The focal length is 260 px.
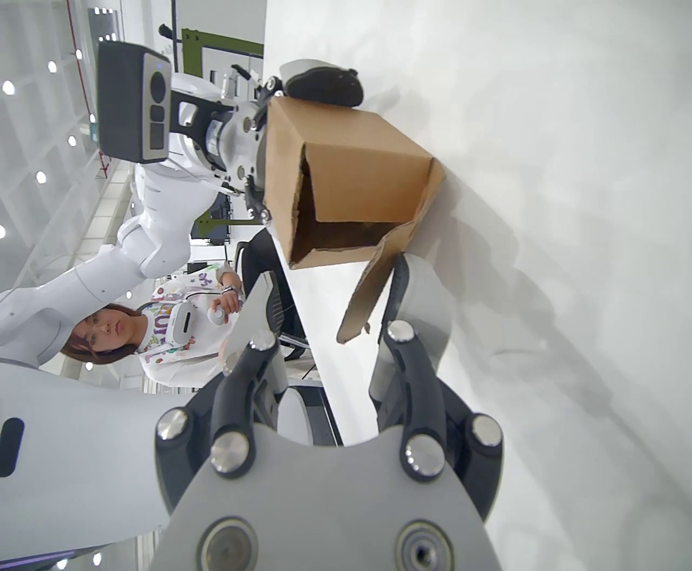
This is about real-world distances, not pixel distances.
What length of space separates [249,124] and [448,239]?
0.170 m

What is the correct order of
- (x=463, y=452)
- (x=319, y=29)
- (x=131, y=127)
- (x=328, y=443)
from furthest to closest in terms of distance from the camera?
(x=328, y=443), (x=319, y=29), (x=131, y=127), (x=463, y=452)

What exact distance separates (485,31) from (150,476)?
595 mm

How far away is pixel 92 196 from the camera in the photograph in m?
5.420

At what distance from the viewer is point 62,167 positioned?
15.599 feet

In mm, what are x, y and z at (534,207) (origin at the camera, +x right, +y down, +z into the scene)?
(84, -28, 106)

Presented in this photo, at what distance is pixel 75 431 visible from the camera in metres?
0.321

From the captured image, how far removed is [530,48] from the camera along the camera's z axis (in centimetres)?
9.8

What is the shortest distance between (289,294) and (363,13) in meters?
0.716

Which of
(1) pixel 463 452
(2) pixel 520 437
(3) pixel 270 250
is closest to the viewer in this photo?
(1) pixel 463 452

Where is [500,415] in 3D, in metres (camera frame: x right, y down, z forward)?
(0.085, 0.075, 0.129)

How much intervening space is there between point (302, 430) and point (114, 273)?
1.530ft

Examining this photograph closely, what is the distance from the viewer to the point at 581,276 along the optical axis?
9.3cm

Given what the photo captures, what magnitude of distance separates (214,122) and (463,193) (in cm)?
21.1

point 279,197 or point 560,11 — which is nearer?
point 560,11

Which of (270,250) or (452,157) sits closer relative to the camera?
(452,157)

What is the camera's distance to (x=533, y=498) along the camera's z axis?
0.372 feet

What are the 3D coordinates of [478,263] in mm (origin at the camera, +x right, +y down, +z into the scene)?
(74, -5, 134)

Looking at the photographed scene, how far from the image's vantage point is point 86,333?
713mm

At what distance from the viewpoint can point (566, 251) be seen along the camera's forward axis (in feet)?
0.318

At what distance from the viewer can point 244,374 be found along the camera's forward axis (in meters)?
0.073

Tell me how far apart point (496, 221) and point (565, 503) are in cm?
13.2

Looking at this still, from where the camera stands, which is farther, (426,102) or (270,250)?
(270,250)
